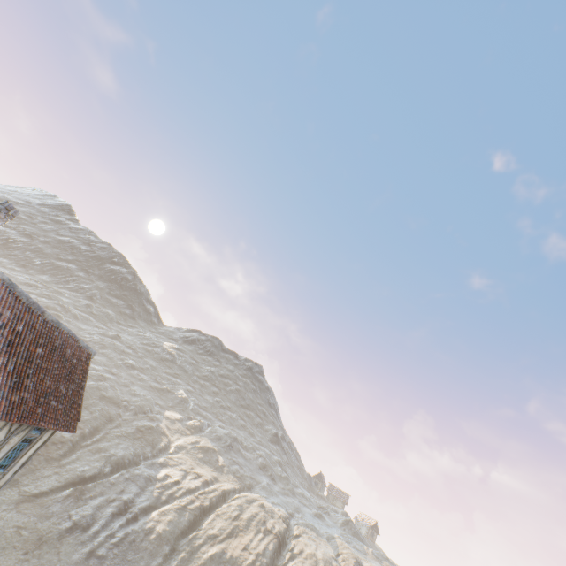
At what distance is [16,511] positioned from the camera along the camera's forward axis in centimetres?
2303

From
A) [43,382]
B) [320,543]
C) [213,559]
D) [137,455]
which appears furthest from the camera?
[320,543]

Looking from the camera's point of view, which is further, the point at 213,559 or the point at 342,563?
the point at 342,563

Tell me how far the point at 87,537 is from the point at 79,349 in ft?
74.0

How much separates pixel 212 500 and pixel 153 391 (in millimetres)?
28864

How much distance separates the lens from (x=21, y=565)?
2028 centimetres

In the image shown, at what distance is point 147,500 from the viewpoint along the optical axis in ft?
102

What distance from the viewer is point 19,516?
2288 centimetres

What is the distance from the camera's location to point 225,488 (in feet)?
135

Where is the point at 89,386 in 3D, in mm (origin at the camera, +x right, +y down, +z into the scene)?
(-29553, 15757, 43281)

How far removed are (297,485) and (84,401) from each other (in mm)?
52628

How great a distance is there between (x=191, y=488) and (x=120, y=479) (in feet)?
31.7

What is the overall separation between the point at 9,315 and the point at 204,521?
120ft

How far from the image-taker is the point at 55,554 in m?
22.0

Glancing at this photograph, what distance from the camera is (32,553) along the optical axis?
69.9 feet

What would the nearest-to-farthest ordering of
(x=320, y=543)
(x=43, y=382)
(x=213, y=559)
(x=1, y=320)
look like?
(x=1, y=320) < (x=43, y=382) < (x=213, y=559) < (x=320, y=543)

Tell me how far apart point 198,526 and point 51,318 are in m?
34.0

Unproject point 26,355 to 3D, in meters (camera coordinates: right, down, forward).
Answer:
(-9.08, 2.55, 10.03)

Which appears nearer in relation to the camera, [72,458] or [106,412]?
[72,458]

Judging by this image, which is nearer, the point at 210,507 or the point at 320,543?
the point at 210,507

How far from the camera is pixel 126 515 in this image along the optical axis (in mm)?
28375

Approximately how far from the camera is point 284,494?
54.8m

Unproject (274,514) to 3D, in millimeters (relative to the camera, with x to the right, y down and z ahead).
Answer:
(-1200, 33019, 40406)
